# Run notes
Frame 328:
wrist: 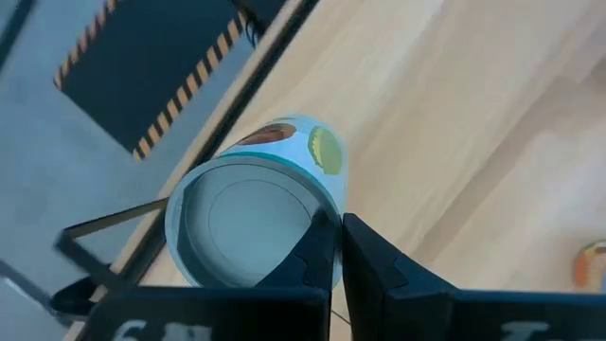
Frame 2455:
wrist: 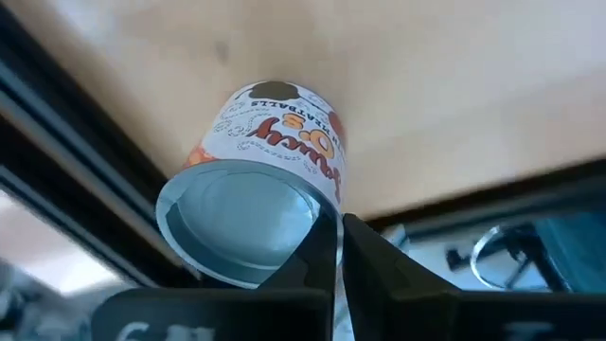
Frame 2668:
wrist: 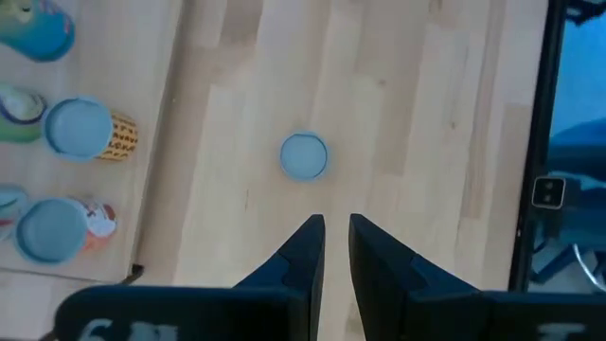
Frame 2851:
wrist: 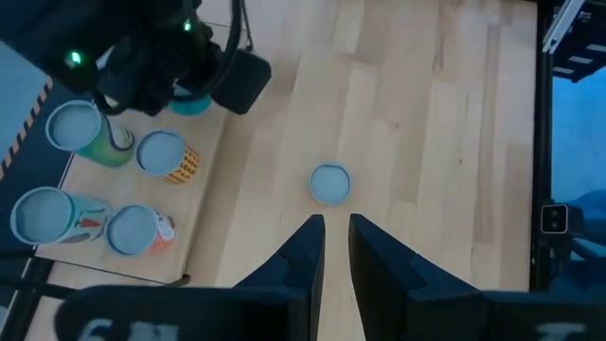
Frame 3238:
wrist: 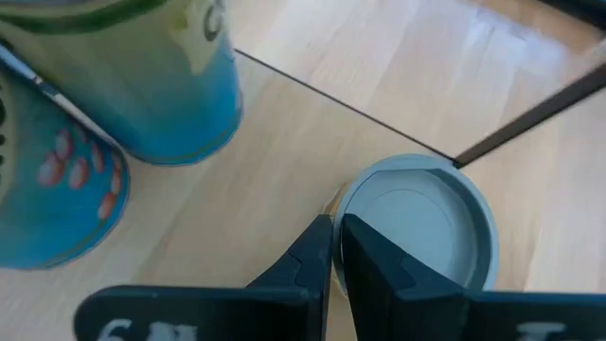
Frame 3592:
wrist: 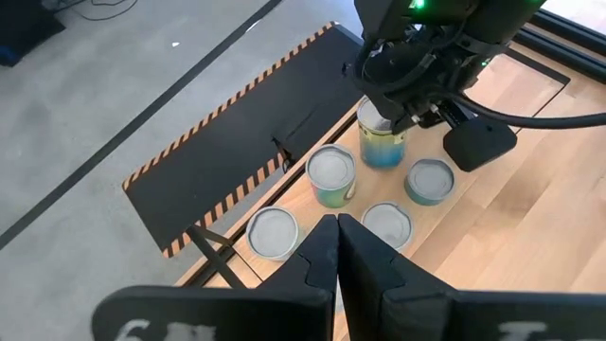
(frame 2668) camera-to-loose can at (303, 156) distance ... 15.5 inches
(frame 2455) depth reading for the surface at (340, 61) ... 4.8 inches
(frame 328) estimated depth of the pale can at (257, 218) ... 4.4 inches
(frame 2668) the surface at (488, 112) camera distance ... 17.8 inches
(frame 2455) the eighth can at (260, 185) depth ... 4.9 inches
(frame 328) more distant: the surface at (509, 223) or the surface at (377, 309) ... the surface at (509, 223)
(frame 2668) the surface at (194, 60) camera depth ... 16.0 inches
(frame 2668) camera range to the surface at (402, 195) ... 17.1 inches
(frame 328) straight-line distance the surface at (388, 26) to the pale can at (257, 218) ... 8.8 inches
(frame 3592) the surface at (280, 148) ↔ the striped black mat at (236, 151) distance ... 22.8 inches
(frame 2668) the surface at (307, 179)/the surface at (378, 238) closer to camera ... the surface at (378, 238)
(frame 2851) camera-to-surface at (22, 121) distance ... 54.4 inches
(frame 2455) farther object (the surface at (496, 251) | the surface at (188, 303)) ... the surface at (496, 251)
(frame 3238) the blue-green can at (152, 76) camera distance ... 3.5 inches
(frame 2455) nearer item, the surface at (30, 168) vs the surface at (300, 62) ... the surface at (300, 62)
